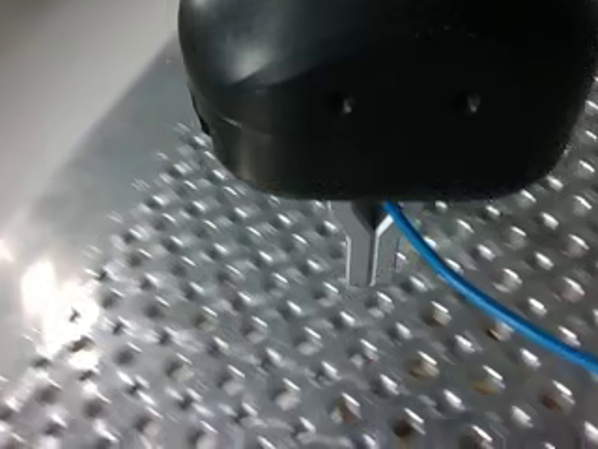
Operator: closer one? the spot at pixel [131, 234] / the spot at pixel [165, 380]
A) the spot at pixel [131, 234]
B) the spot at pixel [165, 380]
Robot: B)
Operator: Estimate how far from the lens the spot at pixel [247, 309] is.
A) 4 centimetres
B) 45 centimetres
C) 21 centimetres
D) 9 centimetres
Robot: C)
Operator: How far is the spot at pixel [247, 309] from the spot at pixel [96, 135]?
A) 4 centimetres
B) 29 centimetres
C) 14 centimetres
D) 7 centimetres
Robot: C)
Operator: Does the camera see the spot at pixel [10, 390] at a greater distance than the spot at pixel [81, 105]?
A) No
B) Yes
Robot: A)
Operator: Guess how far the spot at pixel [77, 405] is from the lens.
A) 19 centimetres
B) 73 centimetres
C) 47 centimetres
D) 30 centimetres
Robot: A)
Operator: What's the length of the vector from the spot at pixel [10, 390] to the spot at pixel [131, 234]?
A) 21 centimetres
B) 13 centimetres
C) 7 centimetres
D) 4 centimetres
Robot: C)
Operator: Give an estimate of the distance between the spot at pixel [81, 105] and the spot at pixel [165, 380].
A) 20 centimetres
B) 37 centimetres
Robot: A)
